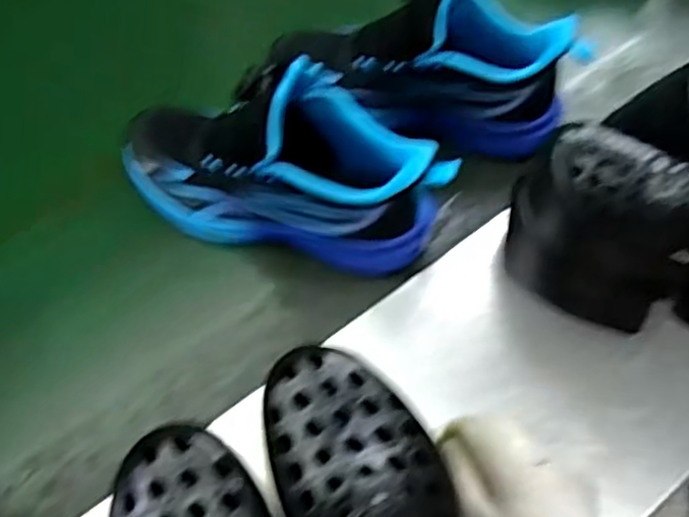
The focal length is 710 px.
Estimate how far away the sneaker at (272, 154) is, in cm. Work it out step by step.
Edge pixels: (133, 119), (446, 187)
Actual size across the view ≈ 24.1 cm
Size in the image = √((446 − 133)² + (187 − 119)²) = 320 px
Depth = focal length × actual size / size in the image = 710 × 24.1 / 320 = 53.5 cm
